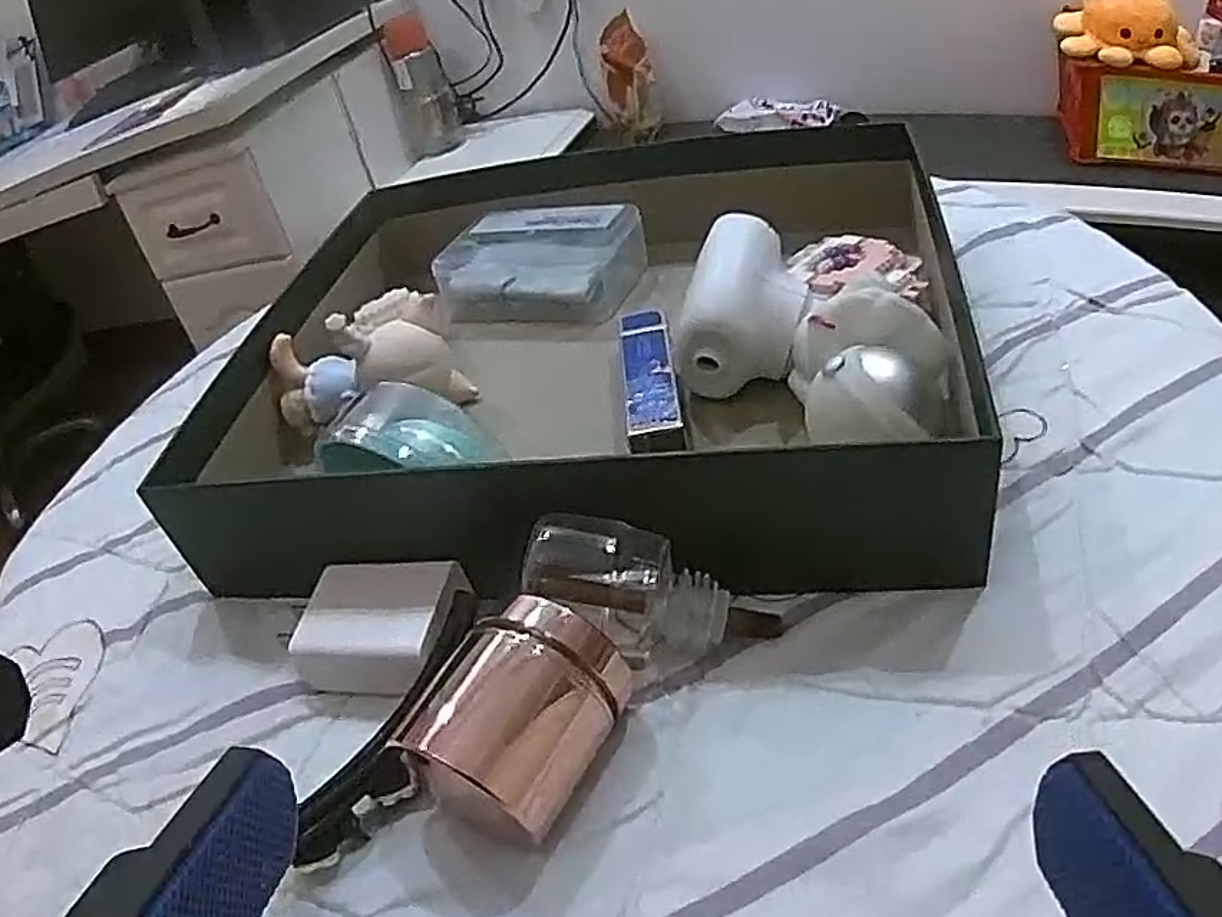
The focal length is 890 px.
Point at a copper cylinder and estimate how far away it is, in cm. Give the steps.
Location: (519, 715)
Endpoints: (447, 671), (593, 759)
Apparent span = √((593 - 447)² + (759 - 671)²) = 170 px
Actual span ≈ 4.2 cm
Distance = focal length × actual span / apparent span = 890 × 4.2 / 170 = 22.0 cm
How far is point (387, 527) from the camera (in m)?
0.263
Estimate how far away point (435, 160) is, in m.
1.421
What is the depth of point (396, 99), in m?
1.372
